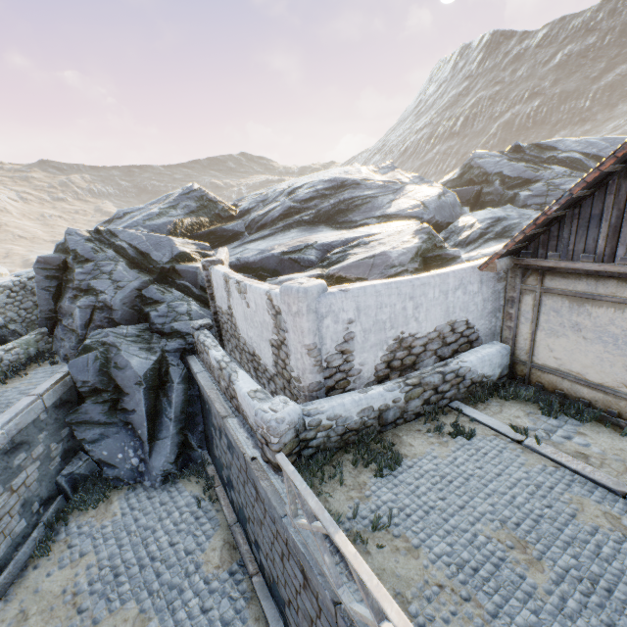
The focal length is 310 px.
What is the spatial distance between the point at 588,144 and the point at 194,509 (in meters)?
29.5

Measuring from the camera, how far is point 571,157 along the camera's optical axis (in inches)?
795

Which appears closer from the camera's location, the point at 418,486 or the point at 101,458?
the point at 418,486

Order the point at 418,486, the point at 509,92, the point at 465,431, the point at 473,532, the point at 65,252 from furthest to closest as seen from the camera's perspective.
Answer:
1. the point at 509,92
2. the point at 65,252
3. the point at 465,431
4. the point at 418,486
5. the point at 473,532

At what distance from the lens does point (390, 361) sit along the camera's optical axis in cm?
675

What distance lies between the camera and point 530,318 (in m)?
6.88

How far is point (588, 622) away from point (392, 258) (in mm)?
8379

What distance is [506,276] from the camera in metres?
7.09

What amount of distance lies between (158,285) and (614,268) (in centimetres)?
1333

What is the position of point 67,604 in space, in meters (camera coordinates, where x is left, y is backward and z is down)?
(5.52, -7.02, 6.53)

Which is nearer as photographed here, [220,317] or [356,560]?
[356,560]

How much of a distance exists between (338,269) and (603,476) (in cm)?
777

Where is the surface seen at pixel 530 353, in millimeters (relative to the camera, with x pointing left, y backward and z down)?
(-4867, -7031, 890)

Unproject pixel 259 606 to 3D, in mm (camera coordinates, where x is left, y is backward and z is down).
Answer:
(1148, -6617, 6193)

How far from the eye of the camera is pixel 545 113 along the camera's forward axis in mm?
70688

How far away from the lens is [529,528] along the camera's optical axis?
4.39 m

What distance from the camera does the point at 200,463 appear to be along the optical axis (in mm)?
10508

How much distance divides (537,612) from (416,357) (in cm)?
423

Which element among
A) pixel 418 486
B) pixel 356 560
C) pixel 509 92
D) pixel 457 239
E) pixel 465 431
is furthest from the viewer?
pixel 509 92

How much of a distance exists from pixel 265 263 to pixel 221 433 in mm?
8203

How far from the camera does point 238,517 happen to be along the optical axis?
26.4 ft

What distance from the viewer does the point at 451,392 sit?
701cm

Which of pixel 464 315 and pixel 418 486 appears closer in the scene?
pixel 418 486
